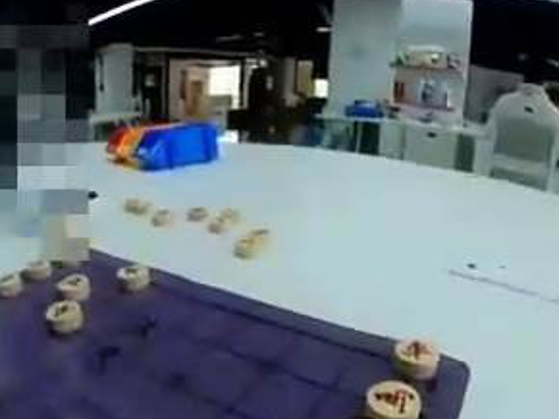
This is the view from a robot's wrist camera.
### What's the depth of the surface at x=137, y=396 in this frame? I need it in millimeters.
Roughly 188 millimeters.

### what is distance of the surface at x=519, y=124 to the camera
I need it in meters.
2.177 meters or so.

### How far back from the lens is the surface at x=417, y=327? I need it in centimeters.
About 25.2 centimeters from the camera.

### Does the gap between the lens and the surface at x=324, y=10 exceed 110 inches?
Yes

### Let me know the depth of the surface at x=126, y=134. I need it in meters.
Its depth is about 0.977 meters.

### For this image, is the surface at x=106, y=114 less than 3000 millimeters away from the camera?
No

